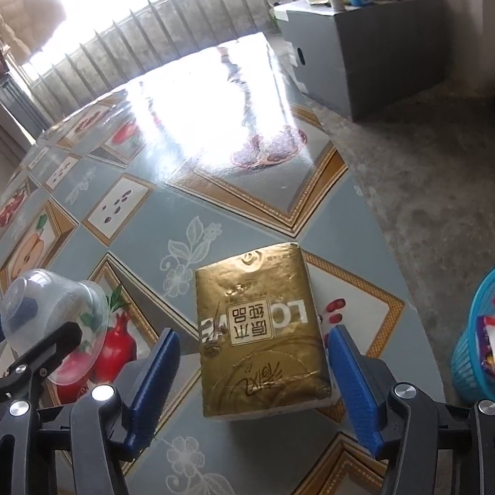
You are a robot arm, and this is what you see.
Would the gold tissue pack go between two walls 2.8 cm apart?
Options: No | Yes
=> No
Judging from the image, how far is the gold tissue pack located at (262,329) from the grey cabinet located at (364,43)?
Options: 94 cm | 59 cm
=> 94 cm
Range to the gold tissue pack?
Options: 12 cm | 8 cm | 5 cm | 18 cm
=> 12 cm
